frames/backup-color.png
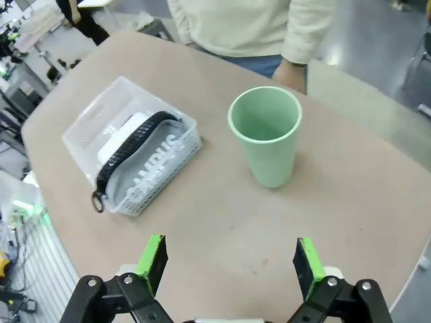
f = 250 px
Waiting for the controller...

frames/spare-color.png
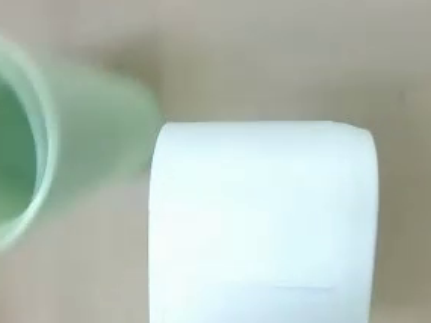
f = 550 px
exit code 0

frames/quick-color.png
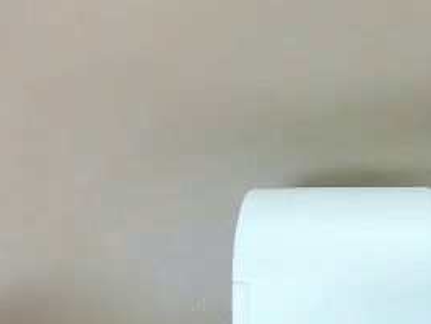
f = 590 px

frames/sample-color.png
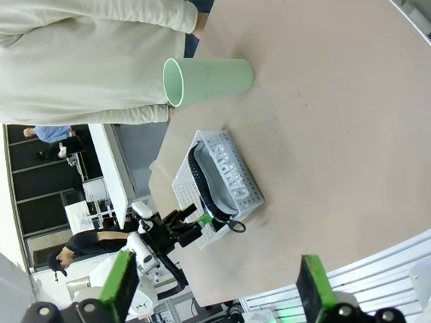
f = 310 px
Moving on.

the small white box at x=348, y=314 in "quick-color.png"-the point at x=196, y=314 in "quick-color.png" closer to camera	the small white box at x=348, y=314 in "quick-color.png"
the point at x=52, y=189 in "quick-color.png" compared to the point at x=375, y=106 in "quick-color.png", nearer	the point at x=375, y=106 in "quick-color.png"
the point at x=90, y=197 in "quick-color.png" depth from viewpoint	194 mm
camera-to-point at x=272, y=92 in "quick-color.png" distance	178 mm
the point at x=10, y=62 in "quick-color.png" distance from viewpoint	208 mm
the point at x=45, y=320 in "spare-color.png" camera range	324 mm
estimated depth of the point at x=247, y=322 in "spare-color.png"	103 mm
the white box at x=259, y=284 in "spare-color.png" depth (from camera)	103 mm
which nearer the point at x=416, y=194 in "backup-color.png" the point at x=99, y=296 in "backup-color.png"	the point at x=99, y=296 in "backup-color.png"
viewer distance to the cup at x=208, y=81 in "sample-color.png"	491 mm
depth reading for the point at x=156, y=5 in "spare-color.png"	299 mm
